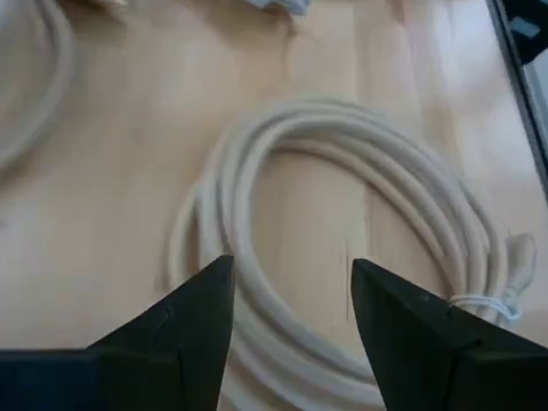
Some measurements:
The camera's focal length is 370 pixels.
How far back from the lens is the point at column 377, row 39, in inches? approximately 10.3 inches
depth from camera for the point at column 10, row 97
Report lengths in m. approximately 0.156 metres
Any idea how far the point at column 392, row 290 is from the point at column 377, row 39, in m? approximately 0.228 metres
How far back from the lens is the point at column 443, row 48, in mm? approximately 282 millimetres
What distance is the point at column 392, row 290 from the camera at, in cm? approximately 8.3 centimetres
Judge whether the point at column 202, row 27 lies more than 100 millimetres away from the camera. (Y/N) Y
